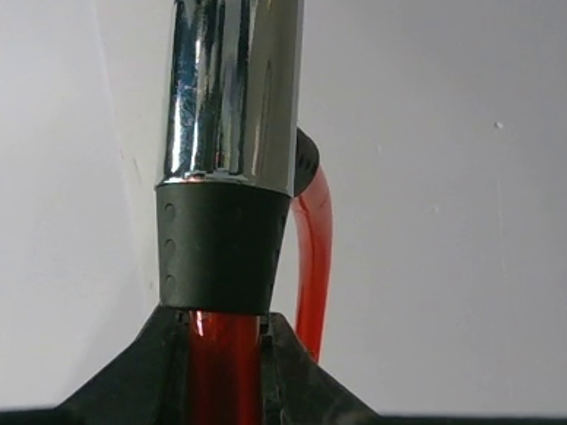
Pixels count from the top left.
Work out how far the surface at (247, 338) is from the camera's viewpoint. 0.11 metres, roughly.
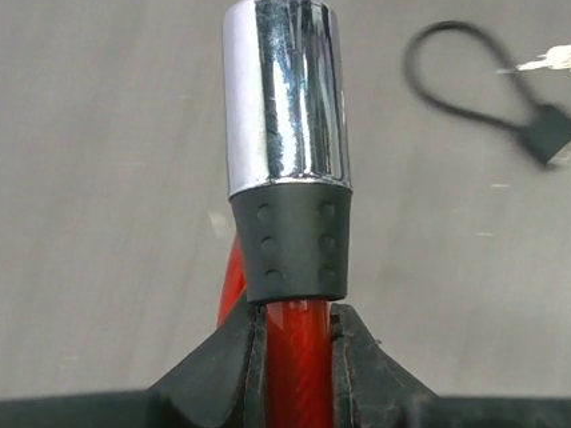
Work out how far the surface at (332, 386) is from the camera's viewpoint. 0.10 metres, roughly.
